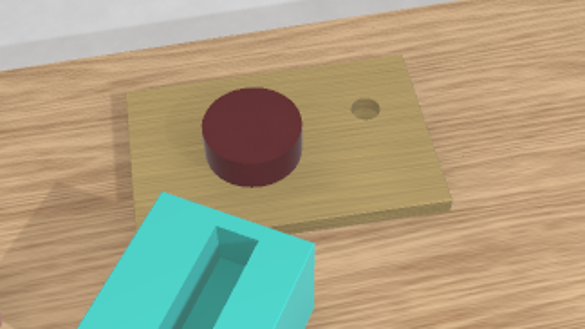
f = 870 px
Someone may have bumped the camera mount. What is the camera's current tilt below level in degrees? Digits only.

52

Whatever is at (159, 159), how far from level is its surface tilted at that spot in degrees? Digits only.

0

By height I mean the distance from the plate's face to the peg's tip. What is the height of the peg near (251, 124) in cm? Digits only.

2

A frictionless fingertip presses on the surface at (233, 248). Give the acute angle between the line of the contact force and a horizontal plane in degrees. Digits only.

0

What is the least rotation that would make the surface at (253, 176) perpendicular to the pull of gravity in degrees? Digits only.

90

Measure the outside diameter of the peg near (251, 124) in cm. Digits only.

5

